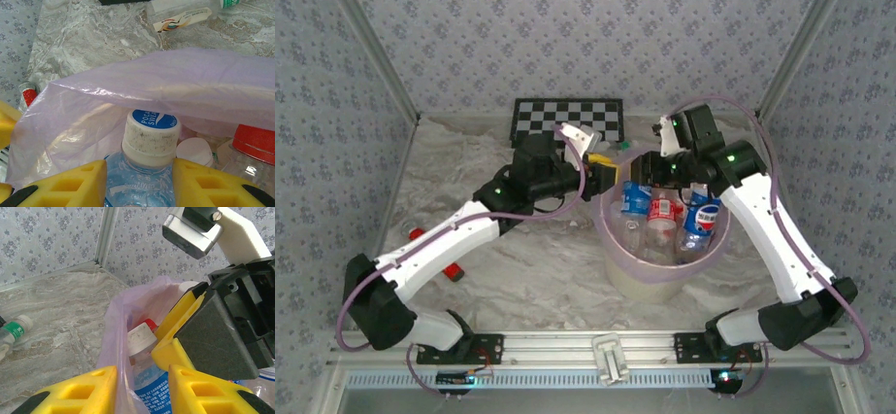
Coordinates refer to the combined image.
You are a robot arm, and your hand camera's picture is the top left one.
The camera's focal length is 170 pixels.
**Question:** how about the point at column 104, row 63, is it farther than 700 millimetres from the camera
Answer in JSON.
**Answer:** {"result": false}

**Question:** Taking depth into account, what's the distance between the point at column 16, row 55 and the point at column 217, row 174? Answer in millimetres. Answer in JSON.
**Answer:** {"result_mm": 822}

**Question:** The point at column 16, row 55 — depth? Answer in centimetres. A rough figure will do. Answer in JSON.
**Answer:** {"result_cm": 67}

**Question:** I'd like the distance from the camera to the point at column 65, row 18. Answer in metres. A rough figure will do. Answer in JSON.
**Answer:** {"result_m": 0.59}

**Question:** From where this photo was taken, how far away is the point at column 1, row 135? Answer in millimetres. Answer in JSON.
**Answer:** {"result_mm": 96}

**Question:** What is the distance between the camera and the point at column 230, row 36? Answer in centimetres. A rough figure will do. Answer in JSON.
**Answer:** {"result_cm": 34}

